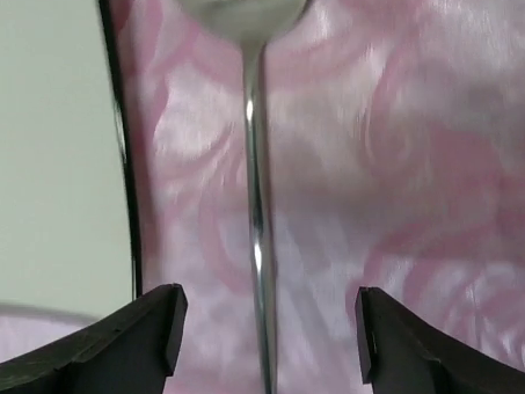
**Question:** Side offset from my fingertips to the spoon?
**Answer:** Left by 0.7 cm

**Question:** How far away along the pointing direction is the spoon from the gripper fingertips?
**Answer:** 6.8 cm

